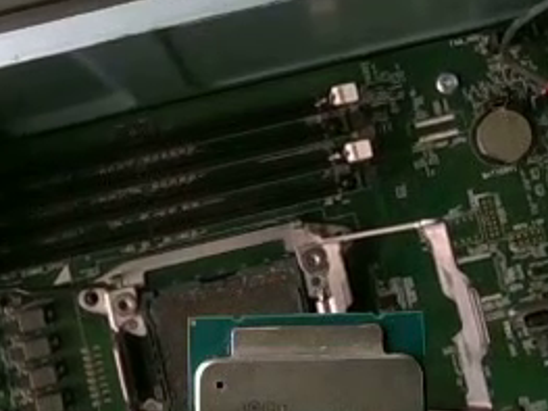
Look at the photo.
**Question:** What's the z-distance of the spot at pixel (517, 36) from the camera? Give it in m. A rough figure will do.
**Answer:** 0.30 m.

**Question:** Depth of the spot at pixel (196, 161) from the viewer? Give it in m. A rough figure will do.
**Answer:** 0.31 m.

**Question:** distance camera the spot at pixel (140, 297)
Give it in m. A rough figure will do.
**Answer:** 0.30 m.

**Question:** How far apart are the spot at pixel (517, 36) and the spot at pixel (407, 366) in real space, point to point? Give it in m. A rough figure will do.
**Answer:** 0.19 m.

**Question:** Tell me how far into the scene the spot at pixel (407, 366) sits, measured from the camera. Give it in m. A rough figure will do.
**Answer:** 0.16 m.

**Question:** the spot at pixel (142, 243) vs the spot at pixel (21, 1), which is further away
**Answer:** The spot at pixel (142, 243).

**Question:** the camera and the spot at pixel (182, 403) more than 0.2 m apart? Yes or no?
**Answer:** Yes.

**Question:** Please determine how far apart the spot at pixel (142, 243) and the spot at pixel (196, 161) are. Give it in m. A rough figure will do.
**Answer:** 0.04 m.

